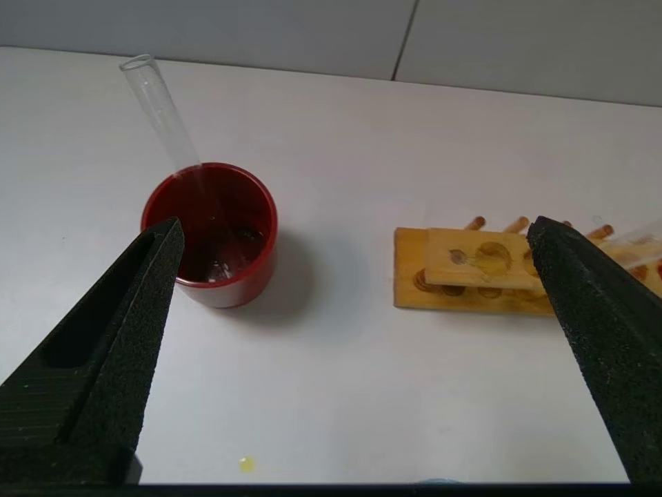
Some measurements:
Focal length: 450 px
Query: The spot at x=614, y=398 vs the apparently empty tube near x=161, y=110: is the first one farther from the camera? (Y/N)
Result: N.
